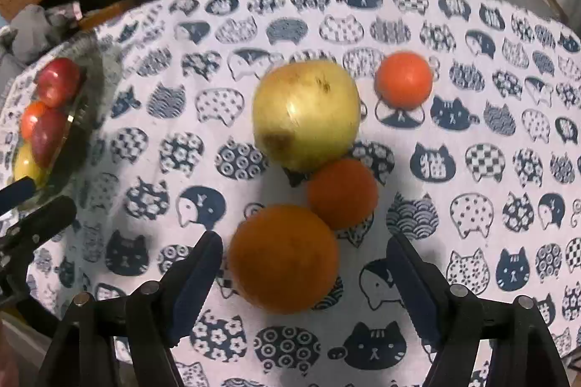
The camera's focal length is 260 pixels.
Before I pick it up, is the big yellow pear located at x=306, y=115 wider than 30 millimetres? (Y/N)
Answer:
Y
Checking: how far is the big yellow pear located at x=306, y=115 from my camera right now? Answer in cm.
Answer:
13.5 centimetres
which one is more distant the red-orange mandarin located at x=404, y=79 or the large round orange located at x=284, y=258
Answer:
the red-orange mandarin
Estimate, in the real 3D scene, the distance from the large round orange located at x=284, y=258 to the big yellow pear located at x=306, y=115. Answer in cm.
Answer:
7.3 centimetres
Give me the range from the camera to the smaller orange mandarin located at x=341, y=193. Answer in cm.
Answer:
14.3 centimetres
